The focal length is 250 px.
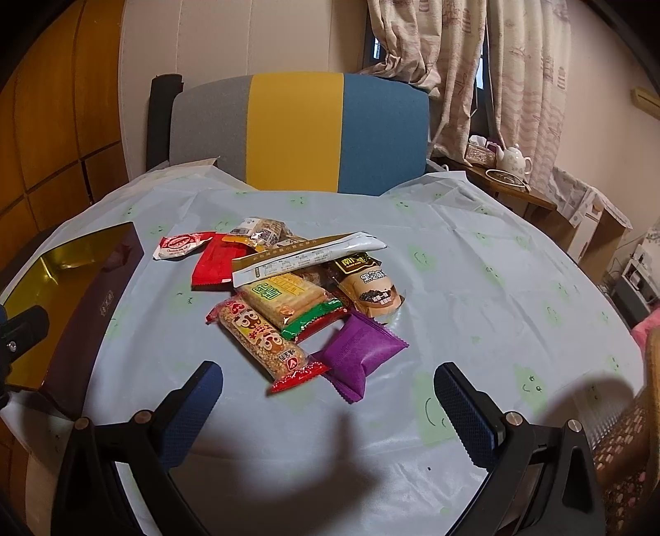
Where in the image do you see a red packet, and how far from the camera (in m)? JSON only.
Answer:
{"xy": [218, 261], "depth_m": 0.268}

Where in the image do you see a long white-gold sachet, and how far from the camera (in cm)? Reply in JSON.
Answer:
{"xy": [304, 256], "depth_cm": 26.9}

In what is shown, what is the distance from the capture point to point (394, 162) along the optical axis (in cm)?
93.8

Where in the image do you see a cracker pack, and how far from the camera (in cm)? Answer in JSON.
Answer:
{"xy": [284, 300], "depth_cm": 22.1}

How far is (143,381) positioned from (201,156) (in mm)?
1015

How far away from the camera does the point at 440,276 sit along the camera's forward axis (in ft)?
1.054

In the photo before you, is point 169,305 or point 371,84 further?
point 371,84

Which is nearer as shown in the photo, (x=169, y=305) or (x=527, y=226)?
(x=169, y=305)

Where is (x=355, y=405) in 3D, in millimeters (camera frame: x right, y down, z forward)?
(22, 92, 180)

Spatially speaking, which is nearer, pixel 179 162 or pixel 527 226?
pixel 527 226

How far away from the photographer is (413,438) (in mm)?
159

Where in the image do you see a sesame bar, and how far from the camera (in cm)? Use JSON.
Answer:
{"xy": [264, 342], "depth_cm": 19.6}

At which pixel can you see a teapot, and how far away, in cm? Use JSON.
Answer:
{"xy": [514, 159], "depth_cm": 82.4}

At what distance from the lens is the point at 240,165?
2.977 ft

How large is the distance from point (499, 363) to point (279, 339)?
0.225m

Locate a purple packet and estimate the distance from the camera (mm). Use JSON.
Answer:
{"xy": [359, 353], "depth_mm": 192}

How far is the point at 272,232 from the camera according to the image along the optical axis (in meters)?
0.306

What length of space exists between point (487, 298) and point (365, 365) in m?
0.217

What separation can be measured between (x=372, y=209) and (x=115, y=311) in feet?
1.474

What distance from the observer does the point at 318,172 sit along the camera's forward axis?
95.2 centimetres

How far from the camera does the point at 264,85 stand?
757 mm

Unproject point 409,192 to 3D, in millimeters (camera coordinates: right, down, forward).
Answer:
(303, -346, 846)

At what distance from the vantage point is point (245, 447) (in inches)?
5.76
